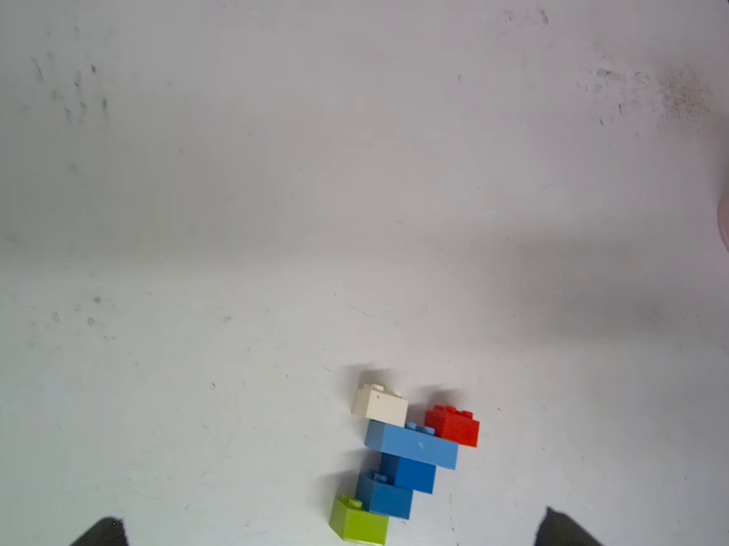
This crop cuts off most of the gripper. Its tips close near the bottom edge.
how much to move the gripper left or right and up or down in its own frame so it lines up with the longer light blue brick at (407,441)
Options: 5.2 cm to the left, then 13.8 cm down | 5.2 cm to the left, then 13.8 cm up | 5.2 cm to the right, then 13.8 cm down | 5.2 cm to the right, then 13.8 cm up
5.2 cm to the right, then 13.8 cm down
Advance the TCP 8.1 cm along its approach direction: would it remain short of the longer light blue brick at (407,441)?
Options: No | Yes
Yes
